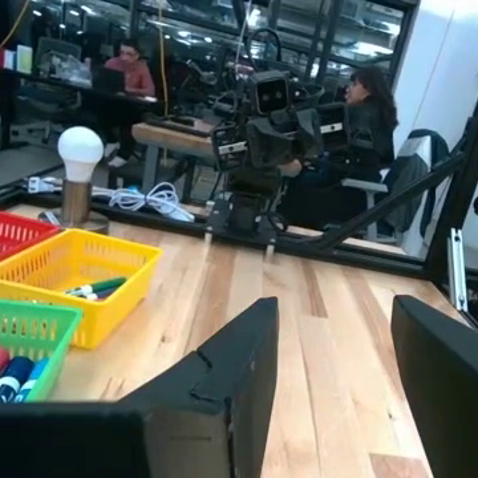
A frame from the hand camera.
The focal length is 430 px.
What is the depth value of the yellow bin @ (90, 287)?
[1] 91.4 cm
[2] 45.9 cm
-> 2
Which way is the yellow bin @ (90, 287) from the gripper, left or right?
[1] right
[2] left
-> 2
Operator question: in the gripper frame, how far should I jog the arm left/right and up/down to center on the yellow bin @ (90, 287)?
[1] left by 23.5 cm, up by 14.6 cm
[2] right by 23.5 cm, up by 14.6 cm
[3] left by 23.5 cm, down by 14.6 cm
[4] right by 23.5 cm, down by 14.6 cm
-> 3
